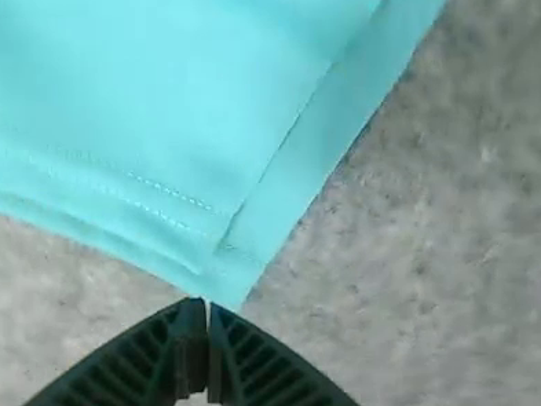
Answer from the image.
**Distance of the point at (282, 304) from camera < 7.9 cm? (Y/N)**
N

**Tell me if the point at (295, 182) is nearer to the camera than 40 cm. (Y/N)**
Y

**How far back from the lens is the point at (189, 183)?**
17.3 cm

